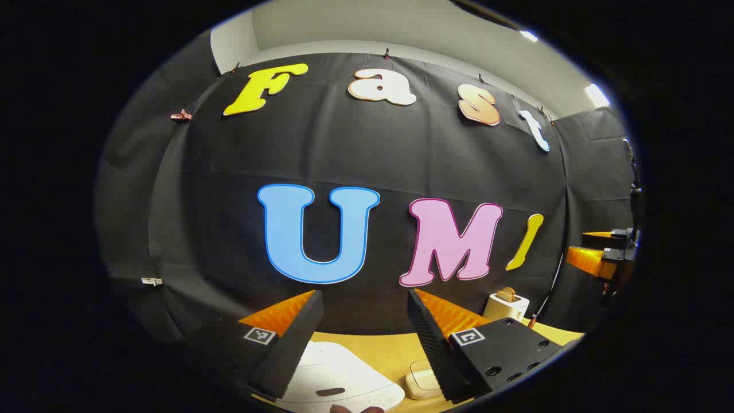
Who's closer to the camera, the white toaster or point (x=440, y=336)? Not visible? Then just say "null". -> point (x=440, y=336)
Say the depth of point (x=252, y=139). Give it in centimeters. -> 44.9 cm
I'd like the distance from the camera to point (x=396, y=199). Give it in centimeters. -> 48.2 cm
